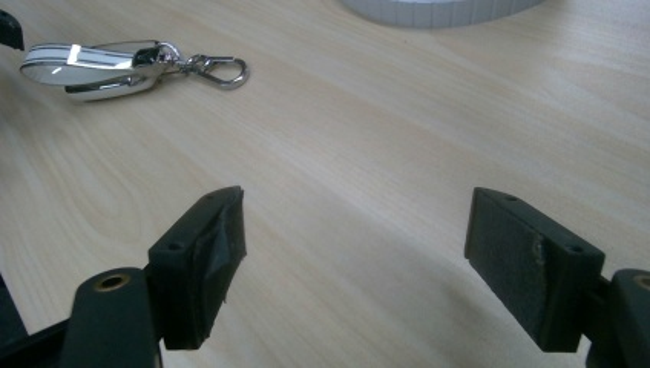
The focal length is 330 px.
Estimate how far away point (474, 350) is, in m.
0.12
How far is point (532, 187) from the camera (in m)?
0.14
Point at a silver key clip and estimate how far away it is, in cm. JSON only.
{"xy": [115, 69], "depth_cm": 20.4}
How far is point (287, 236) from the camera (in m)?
0.15
